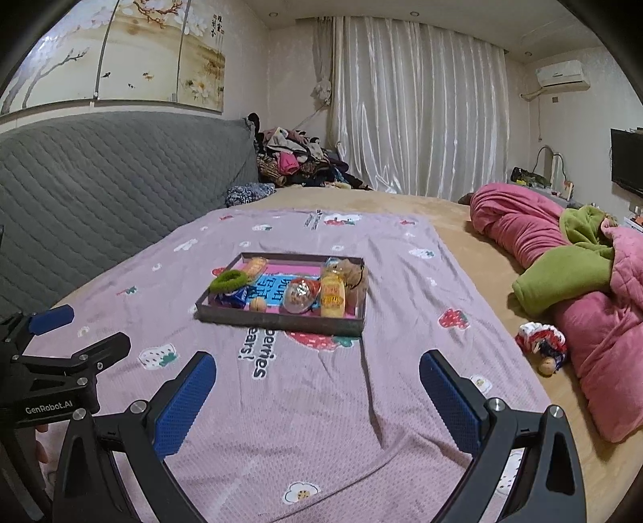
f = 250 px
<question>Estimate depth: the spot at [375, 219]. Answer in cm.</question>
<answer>93.0 cm.</answer>
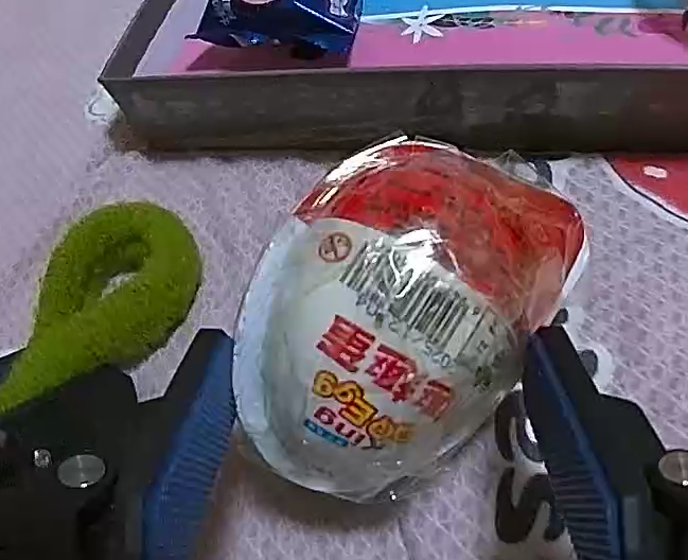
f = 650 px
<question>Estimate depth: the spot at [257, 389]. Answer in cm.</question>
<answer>11.5 cm.</answer>
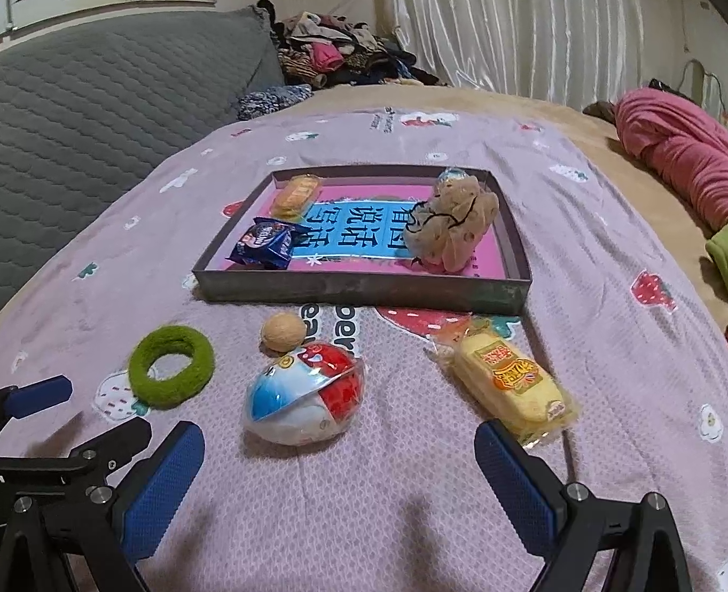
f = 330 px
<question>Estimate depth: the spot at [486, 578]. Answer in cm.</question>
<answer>10.6 cm.</answer>
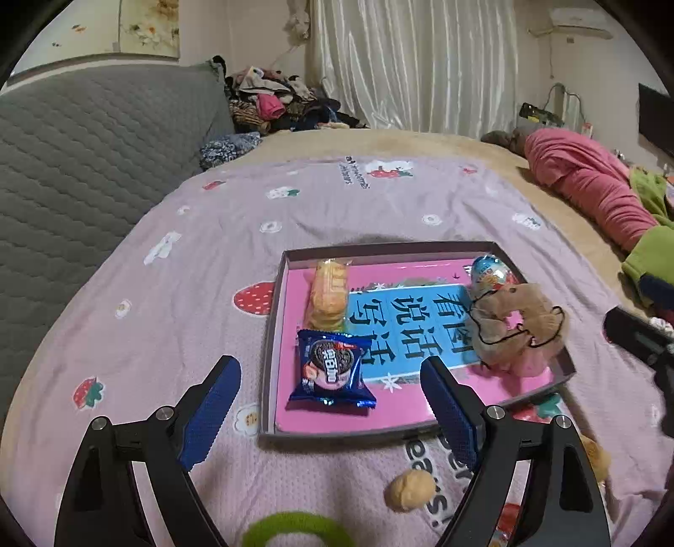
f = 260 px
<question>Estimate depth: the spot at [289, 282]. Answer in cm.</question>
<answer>31.9 cm.</answer>
